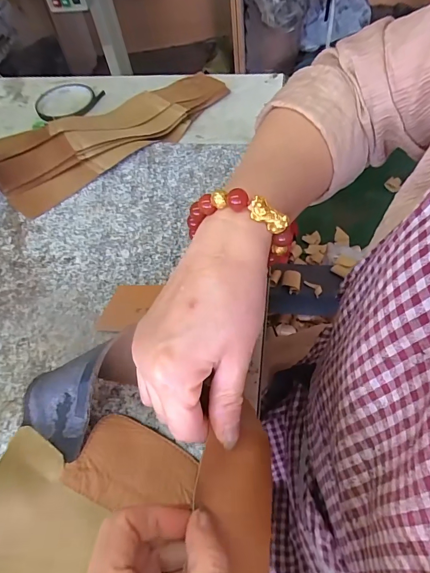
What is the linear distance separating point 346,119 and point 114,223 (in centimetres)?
23.3

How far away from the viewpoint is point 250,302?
0.635 ft

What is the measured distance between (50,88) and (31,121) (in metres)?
0.077

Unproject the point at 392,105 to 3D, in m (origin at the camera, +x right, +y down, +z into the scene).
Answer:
(0.120, -0.122, 0.251)

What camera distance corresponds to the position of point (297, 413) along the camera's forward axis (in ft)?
1.231

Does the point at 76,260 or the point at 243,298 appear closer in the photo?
the point at 243,298

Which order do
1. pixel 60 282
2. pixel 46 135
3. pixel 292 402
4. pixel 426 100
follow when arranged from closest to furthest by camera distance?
pixel 426 100 → pixel 60 282 → pixel 292 402 → pixel 46 135

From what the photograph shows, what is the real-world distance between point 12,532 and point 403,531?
208 millimetres

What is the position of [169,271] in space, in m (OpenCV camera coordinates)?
(-0.042, -0.014, 0.341)

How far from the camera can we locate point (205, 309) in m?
0.188

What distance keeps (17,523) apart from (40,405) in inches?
2.64

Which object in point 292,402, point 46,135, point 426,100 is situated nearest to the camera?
point 426,100

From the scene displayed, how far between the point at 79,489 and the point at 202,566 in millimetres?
96

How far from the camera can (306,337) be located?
463 mm

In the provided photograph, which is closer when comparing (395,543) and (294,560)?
(395,543)

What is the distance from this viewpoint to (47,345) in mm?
310

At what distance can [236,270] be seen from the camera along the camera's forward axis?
0.193m

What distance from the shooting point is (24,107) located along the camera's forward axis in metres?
0.561

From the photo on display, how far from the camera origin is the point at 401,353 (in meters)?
0.180

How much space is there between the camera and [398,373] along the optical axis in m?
0.181

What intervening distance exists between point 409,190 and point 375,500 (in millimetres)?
193

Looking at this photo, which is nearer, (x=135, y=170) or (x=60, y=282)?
(x=60, y=282)

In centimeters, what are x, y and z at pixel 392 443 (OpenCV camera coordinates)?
(8.7, 7.7, 18.1)
